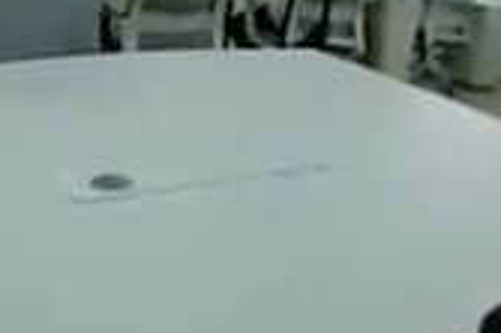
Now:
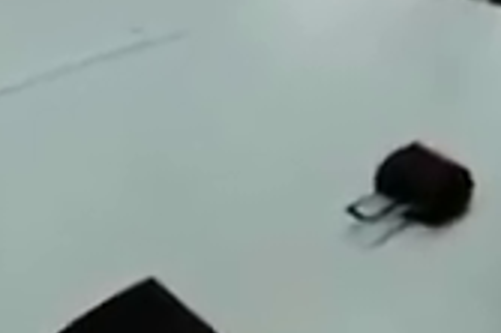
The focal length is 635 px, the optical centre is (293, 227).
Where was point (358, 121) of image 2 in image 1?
[472, 271]
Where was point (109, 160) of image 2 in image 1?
[255, 269]
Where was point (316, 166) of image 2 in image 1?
[427, 308]
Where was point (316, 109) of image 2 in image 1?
[440, 255]
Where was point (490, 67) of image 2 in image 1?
out of view
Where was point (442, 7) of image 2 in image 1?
out of view
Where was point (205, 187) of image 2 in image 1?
[335, 307]
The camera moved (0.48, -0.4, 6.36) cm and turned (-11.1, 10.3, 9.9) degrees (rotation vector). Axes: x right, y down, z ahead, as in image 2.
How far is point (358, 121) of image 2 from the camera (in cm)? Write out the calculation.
Match in image 1: (472, 271)
Lens distortion: too large to triangulate
Depth by eye ≈ 47.5 cm
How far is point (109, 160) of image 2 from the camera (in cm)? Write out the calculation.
Match in image 1: (255, 269)
Lens distortion: too large to triangulate
Depth by eye ≈ 40.7 cm
